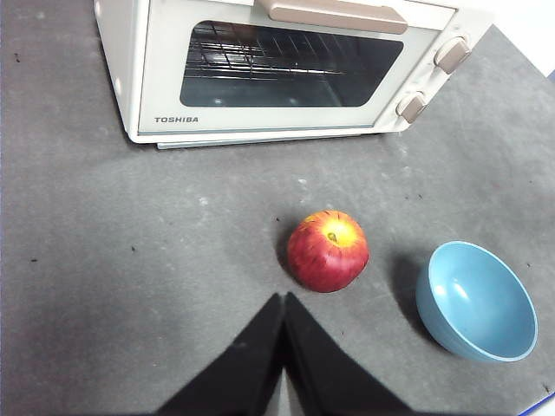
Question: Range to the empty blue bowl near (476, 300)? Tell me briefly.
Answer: Roughly 16.8 inches.

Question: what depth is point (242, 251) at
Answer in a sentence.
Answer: The depth is 15.0 inches.

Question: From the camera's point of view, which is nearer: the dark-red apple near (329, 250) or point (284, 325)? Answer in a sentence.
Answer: Point (284, 325) is nearer the lens.

